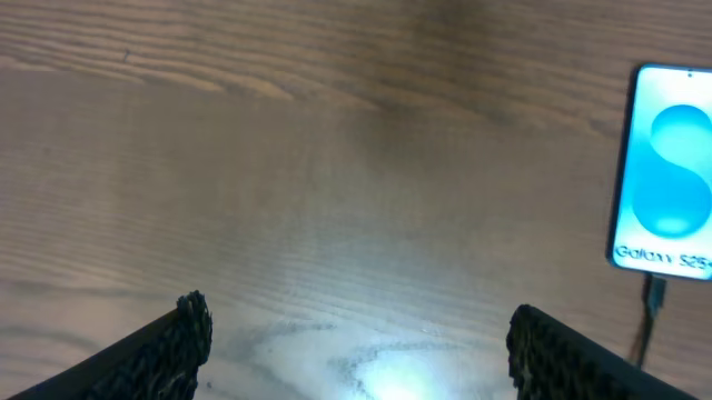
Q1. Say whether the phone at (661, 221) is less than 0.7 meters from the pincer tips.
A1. yes

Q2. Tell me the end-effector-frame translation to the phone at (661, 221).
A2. 0.229 meters to the right / 0.061 meters down / 0.166 meters forward

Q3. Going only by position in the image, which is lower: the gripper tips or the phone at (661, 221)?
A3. the gripper tips

